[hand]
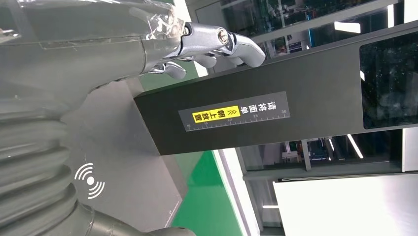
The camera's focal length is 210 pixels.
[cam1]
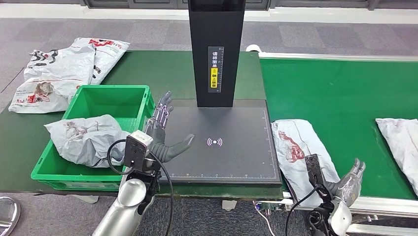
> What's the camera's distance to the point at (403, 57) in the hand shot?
approximately 27.7 centimetres
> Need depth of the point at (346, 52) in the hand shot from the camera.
approximately 29.3 centimetres
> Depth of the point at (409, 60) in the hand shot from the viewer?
approximately 27.6 centimetres
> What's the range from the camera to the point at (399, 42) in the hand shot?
approximately 27.2 centimetres
